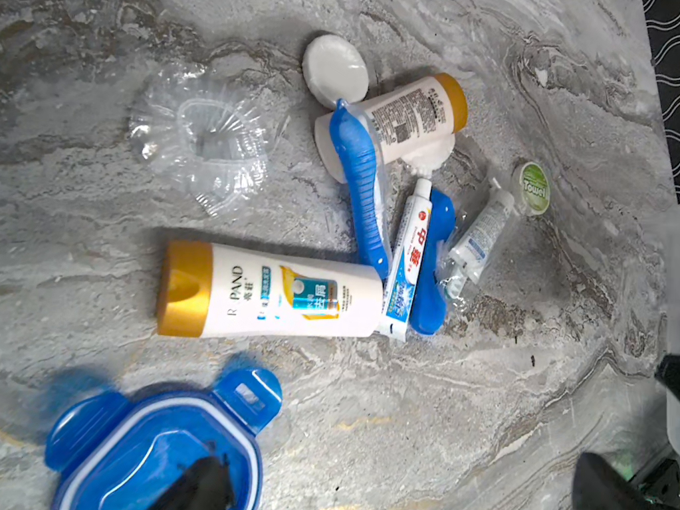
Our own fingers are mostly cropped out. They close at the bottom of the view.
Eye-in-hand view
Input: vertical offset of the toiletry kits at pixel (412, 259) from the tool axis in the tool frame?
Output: It's 65 millimeters down in the gripper's frame.
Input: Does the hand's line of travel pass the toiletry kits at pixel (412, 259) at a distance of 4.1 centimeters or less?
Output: no
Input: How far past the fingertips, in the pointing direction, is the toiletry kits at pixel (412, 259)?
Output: 200 millimeters more.
